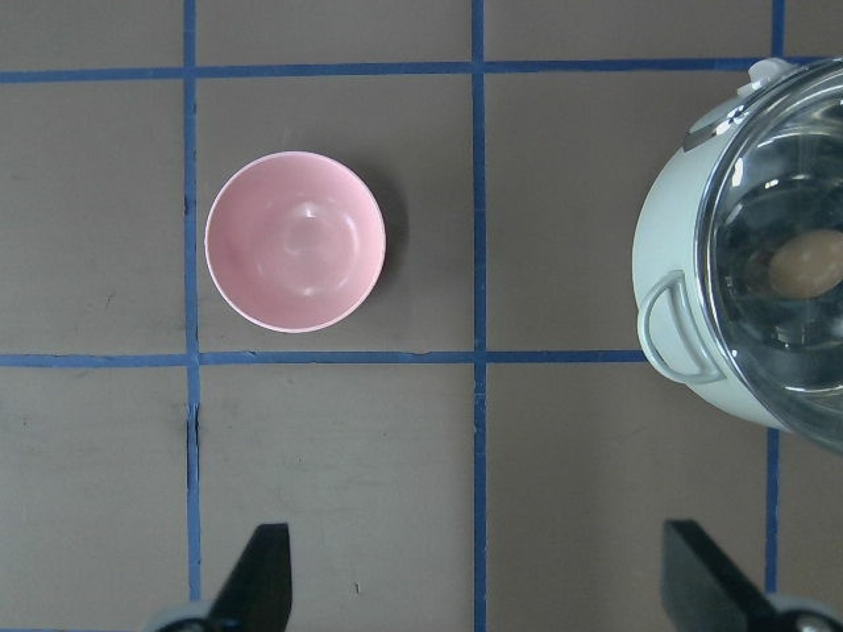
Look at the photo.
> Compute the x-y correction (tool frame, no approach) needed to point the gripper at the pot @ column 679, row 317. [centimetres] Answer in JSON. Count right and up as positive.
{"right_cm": 14.9, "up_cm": 3.3}
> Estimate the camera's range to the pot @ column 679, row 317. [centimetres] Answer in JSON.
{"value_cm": 38.7}
